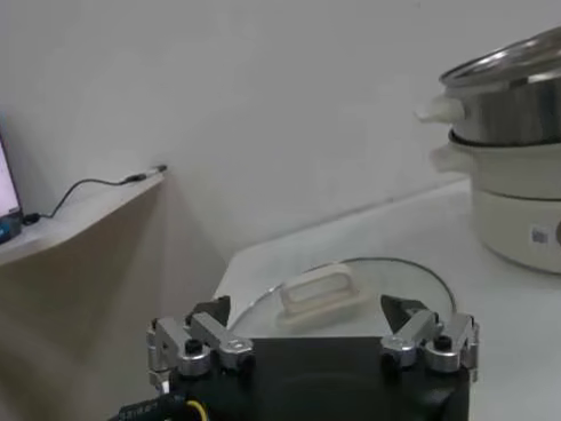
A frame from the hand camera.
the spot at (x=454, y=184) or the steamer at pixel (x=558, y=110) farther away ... the spot at (x=454, y=184)
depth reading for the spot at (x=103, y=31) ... 70.2 centimetres
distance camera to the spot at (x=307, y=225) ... 78.1 centimetres
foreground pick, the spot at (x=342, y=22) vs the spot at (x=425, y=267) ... the spot at (x=425, y=267)
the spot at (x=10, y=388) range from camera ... 102.1 centimetres
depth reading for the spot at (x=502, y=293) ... 38.6 centimetres
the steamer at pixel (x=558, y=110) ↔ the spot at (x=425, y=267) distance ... 24.1 centimetres
